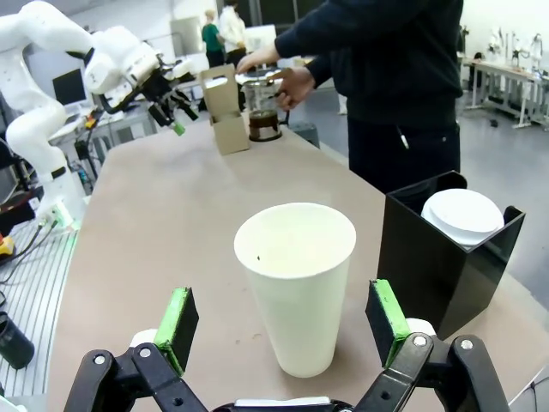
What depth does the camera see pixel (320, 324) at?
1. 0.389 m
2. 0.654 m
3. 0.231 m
3.

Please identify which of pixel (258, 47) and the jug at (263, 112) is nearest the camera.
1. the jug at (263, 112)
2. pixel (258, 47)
1.

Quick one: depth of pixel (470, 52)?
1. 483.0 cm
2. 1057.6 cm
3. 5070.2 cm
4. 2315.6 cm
1.

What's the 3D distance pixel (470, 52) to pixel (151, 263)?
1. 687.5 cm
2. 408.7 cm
1.

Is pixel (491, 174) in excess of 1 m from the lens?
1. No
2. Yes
2.

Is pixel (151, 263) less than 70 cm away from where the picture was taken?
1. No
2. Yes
2.

